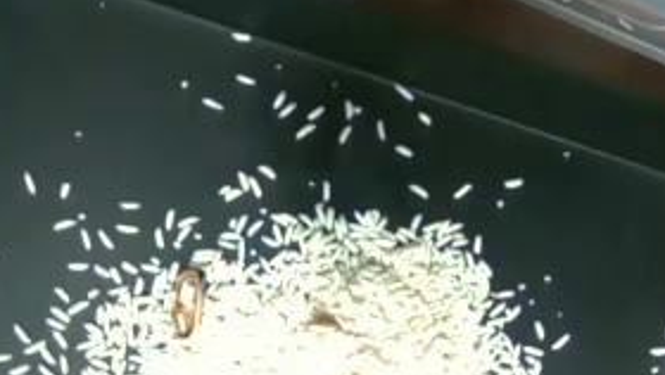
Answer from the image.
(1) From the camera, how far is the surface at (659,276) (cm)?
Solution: approximately 25.2 cm
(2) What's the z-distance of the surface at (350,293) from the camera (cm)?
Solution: approximately 24.0 cm
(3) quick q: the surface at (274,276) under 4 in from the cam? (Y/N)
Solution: N
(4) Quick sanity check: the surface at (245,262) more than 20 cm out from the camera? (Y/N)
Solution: Y
